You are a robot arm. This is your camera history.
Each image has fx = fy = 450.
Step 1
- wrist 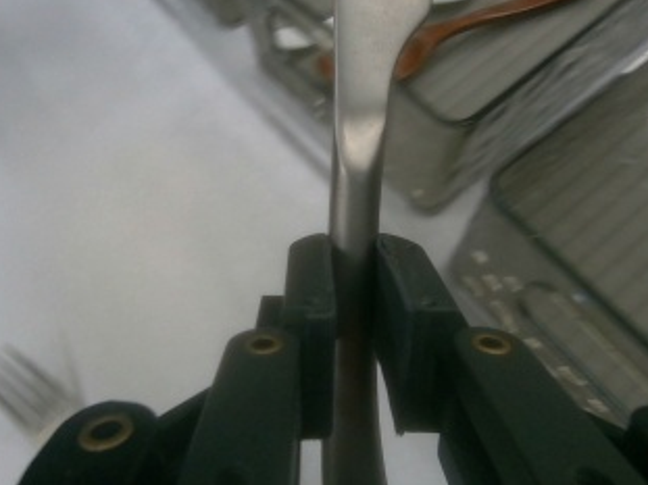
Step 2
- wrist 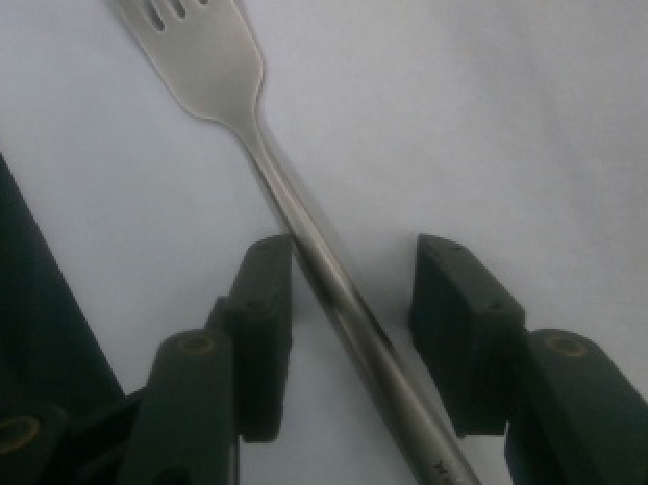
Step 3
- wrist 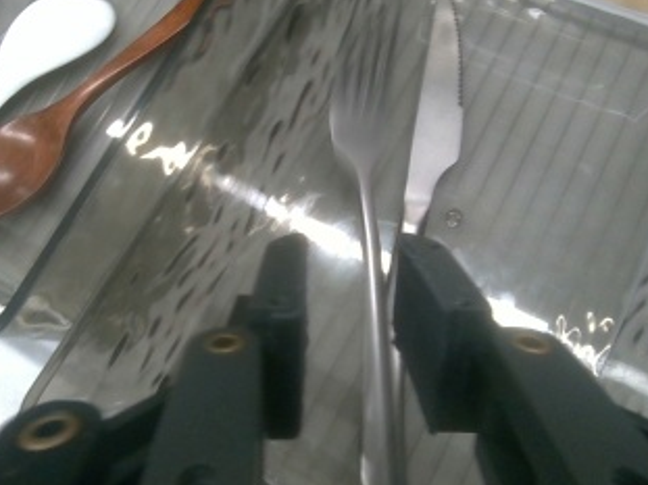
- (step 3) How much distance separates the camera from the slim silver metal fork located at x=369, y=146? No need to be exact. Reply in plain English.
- The range from the camera to the slim silver metal fork located at x=369, y=146 is 199 millimetres.
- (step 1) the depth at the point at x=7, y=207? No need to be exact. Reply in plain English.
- Looking through the camera, the point at x=7, y=207 is about 253 millimetres away.
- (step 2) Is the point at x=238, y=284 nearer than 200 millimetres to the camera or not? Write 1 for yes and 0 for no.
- 1
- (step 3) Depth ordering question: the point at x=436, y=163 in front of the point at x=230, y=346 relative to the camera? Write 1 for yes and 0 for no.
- 0
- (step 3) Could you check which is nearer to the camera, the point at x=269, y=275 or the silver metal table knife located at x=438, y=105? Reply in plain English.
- Between the point at x=269, y=275 and the silver metal table knife located at x=438, y=105, the one that comes first in depth is the point at x=269, y=275.
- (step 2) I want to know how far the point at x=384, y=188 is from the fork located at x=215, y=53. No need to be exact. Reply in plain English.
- The segment joining the point at x=384, y=188 and the fork located at x=215, y=53 has a length of 51 millimetres.
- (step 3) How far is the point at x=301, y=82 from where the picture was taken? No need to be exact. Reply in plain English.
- The depth of the point at x=301, y=82 is 175 millimetres.
